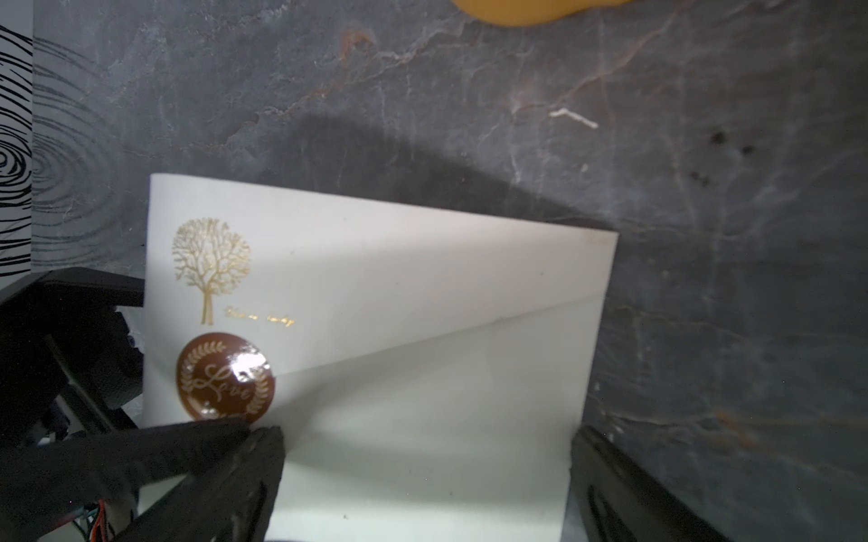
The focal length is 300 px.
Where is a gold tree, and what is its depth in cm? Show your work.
Location: (209, 251)
Edges: (172, 244), (234, 288)
Span in the image = √((234 − 172)² + (288 − 244)²) = 76 px
Physical span ≈ 2.3 cm
Distance from the camera = focal length × physical span ÷ span in the image = 300 × 2.3 ÷ 76 = 9.1 cm
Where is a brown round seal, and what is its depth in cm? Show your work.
Location: (224, 371)
Edges: (177, 373), (274, 380)
Span in the image = √((274 − 177)² + (380 − 373)²) = 97 px
Physical span ≈ 3.0 cm
Distance from the camera = focal length × physical span ÷ span in the image = 300 × 3.0 ÷ 97 = 9.3 cm
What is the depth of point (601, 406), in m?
0.09
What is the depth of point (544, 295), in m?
0.10
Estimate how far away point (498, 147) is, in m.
0.10
